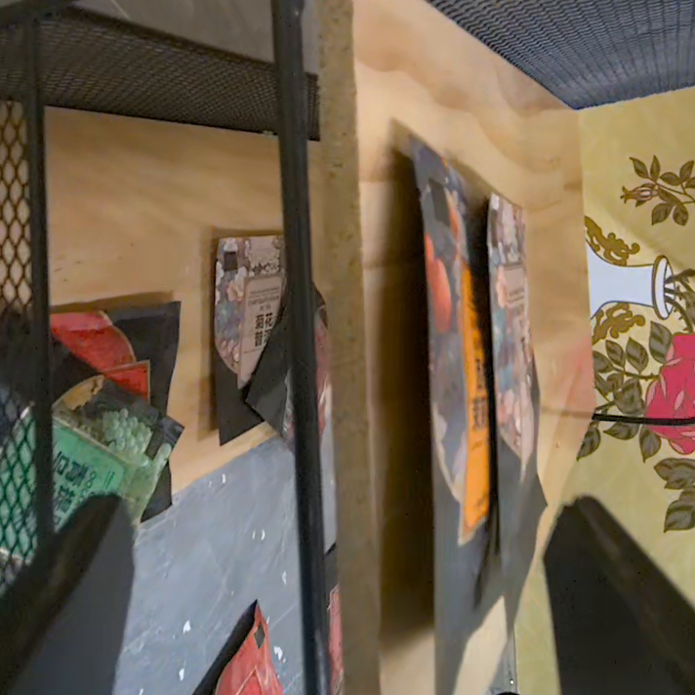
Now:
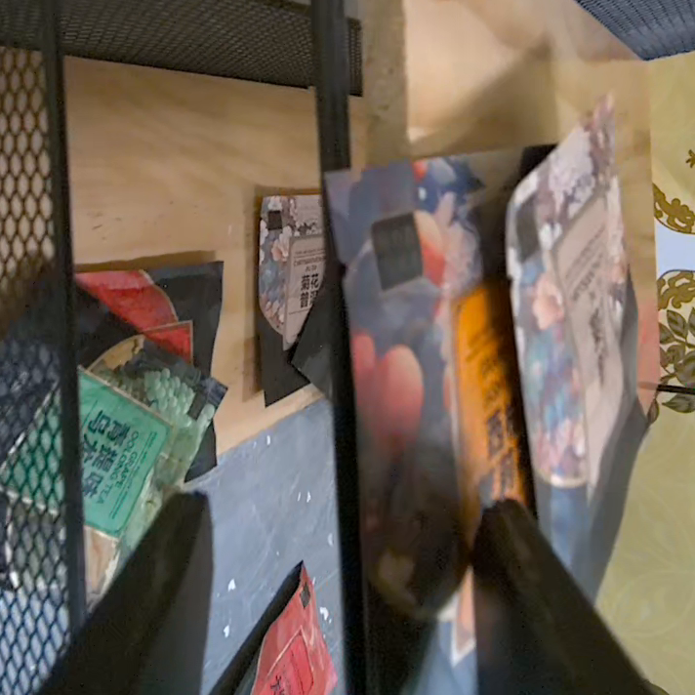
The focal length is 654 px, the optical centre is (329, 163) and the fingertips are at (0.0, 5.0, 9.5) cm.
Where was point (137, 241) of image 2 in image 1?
[96, 283]
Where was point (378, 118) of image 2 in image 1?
[333, 174]
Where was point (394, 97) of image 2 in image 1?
[347, 156]
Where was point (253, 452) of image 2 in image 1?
[208, 491]
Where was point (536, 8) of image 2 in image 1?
[472, 73]
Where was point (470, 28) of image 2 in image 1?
[413, 94]
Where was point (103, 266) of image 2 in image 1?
[64, 308]
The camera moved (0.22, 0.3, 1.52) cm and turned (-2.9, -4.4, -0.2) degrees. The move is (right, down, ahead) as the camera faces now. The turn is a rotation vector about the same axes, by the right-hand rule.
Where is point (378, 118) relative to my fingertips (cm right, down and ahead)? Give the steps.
Same point in image 1: (333, 174)
Lens distortion: small, but non-square pixels can throw off triangulation
Depth ≈ 9.5 cm
Right of the camera = (x − centre x) × depth / focal length = (378 − 329) × 9.5 / 654 = 0.7 cm
Down from the camera = (y − centre y) × depth / focal length = (118 − 163) × 9.5 / 654 = -0.7 cm
Offset = (right, down, depth) − fingertips = (0.7, -0.7, 9.5) − (0.0, 5.0, 9.5) = (0.7, -5.7, 0.0) cm
Between the fingers? no
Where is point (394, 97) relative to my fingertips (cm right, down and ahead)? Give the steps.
Same point in image 1: (347, 156)
Lens distortion: small, but non-square pixels can throw off triangulation
Depth ≈ 9.4 cm
Right of the camera = (x − centre x) × depth / focal length = (394 − 329) × 9.4 / 654 = 0.9 cm
Down from the camera = (y − centre y) × depth / focal length = (97 − 163) × 9.4 / 654 = -0.9 cm
Offset = (right, down, depth) − fingertips = (0.9, -0.9, 9.4) − (0.0, 5.0, 9.5) = (0.9, -5.9, -0.1) cm
Between the fingers? no
